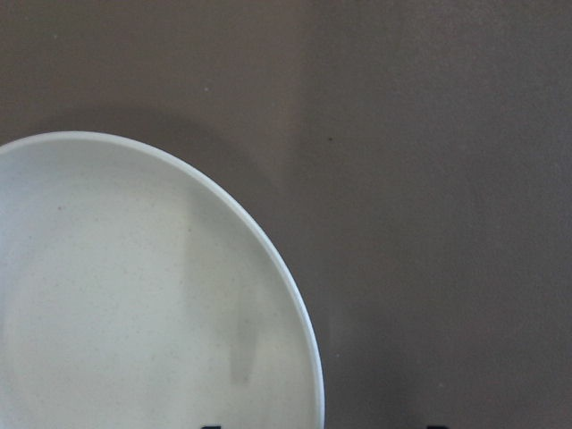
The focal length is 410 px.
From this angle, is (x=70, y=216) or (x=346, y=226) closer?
(x=346, y=226)

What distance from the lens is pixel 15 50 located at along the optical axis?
7.56 inches

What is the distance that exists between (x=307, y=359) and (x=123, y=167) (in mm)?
109

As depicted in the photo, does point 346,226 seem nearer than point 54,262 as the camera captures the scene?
Yes

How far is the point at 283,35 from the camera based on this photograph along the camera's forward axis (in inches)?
6.48

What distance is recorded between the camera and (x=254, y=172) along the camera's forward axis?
0.565 ft

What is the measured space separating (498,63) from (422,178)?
0.159 ft

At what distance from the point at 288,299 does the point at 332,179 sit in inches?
2.02

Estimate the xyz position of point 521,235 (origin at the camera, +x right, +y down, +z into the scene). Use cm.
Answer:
(8.6, 0.8, 15.2)

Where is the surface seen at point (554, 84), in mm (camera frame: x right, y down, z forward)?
(94, -45, 145)

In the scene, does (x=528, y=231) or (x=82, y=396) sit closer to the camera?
(x=528, y=231)

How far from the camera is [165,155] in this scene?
0.545 feet

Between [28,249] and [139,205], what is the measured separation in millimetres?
64

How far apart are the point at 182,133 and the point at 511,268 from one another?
0.142 m

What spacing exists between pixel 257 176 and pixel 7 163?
107mm

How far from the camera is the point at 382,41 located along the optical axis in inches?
6.17

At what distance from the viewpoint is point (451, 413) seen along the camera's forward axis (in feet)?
0.536

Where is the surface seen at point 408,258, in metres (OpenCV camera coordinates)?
(0.048, 0.018, 0.162)

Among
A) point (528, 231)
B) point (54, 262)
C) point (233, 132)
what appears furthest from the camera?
point (54, 262)

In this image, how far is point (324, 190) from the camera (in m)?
0.167

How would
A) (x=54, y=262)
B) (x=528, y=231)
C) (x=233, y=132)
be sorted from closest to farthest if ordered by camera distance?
1. (x=528, y=231)
2. (x=233, y=132)
3. (x=54, y=262)

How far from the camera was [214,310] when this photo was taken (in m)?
0.179

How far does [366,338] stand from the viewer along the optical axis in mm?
168
